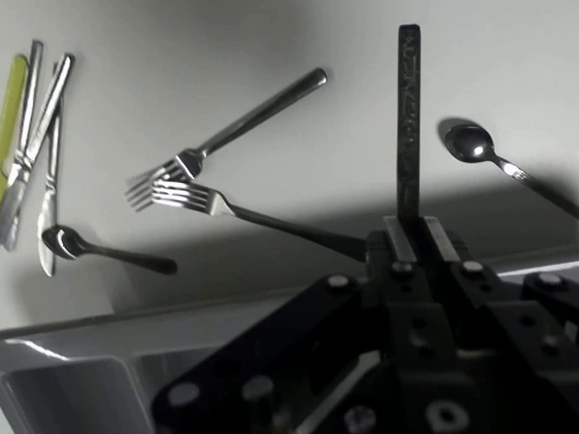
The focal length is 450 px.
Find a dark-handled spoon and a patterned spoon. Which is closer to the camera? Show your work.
Dark-handled spoon: at (111, 252), depth ≈ 43.2 cm
Patterned spoon: at (408, 120), depth ≈ 16.5 cm
Comparison: 16.5 < 43.2
Closer: patterned spoon
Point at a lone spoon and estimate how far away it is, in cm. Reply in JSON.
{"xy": [509, 169], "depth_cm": 35.9}
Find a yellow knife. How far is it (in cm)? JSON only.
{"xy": [7, 120], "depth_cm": 40.6}
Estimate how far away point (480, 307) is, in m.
0.107
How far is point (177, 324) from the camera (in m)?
0.329
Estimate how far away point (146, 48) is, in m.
0.372
